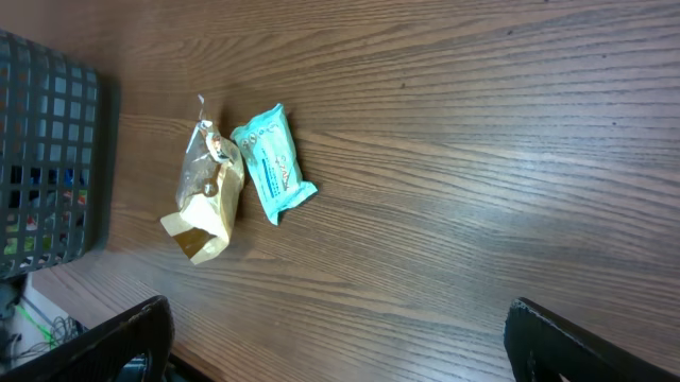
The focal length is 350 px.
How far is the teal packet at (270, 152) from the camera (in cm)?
43.2
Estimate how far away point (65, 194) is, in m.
0.563
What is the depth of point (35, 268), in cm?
54.8
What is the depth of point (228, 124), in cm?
48.6
